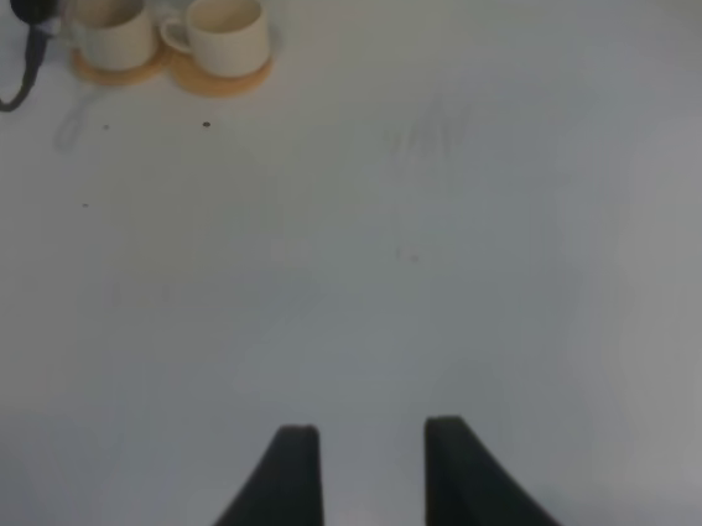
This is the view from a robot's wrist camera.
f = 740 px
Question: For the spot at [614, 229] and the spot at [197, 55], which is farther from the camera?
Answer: The spot at [197, 55].

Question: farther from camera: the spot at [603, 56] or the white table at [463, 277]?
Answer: The spot at [603, 56].

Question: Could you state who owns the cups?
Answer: The photo does not show who owns the cups, so I cannot tell.

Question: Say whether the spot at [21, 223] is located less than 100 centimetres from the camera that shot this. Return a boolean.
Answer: True

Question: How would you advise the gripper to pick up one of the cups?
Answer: It should grasp the cup gently by its handle or sides and keep it upright in case it contains liquid.

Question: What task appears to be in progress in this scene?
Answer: Possibly approaching cups; unclear

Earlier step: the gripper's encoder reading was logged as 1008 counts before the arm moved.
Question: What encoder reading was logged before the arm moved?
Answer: The logged encoder reading was 1008 counts.

